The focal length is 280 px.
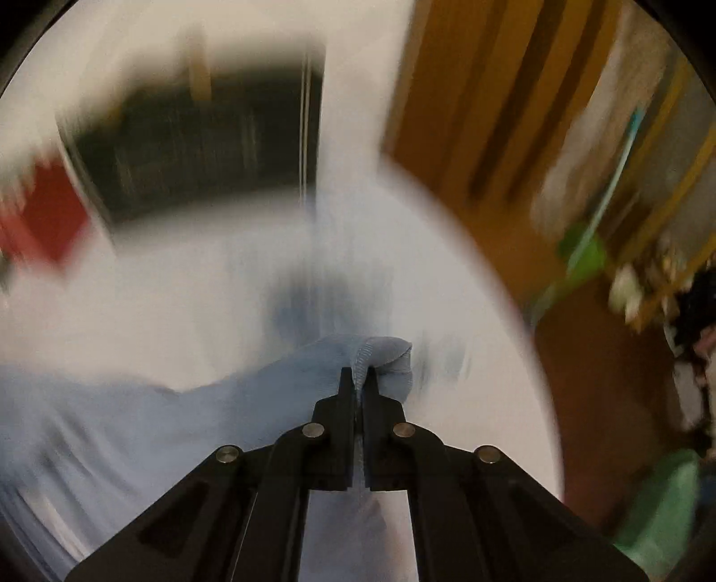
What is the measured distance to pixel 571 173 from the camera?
58.9 centimetres

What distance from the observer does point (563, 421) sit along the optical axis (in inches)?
36.50

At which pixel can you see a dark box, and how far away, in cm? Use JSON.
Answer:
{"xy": [202, 143], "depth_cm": 21.7}

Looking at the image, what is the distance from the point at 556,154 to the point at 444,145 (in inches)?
14.71

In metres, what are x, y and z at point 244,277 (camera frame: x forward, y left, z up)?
(0.276, 0.116, 0.026)

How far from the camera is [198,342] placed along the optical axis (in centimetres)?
23.2

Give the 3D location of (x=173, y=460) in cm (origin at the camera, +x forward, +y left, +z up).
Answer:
(17.0, 15.5, -13.7)

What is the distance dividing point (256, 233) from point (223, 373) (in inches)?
6.68

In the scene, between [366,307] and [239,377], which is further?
[366,307]

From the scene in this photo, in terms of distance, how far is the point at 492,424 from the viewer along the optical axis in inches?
8.70

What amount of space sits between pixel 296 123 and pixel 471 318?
0.906 ft

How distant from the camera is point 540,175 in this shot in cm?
60.1

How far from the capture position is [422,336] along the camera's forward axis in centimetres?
26.3

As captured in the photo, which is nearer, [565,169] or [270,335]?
[270,335]

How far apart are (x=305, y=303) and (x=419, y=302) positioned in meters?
0.117

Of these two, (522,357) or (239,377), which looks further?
(522,357)

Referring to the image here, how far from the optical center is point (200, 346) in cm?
23.1

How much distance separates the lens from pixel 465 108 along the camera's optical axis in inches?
17.14
